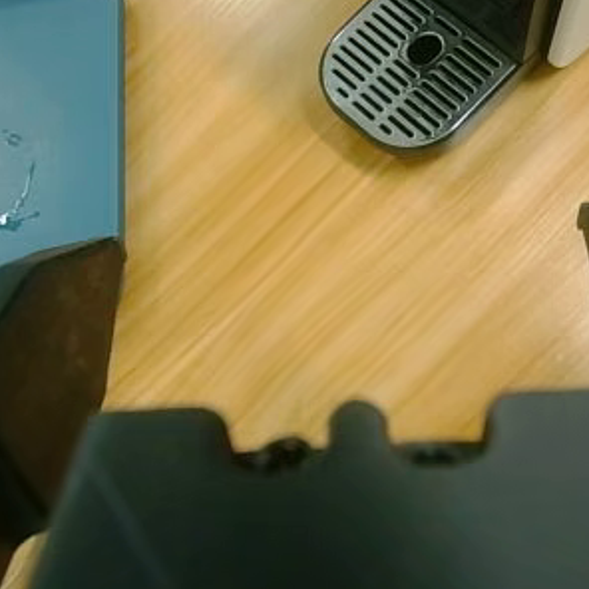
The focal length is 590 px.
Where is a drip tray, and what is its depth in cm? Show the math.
Pixel: (406, 72)
Edge pixels: (354, 124), (458, 20)
Span in the image = √((458 − 354)² + (124 − 20)²) = 147 px
True span ≈ 7.4 cm
Depth = focal length × true span ÷ span in the image = 590 × 7.4 ÷ 147 = 29.7 cm
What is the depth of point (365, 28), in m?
0.304
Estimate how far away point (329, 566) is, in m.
0.045
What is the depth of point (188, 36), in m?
0.352
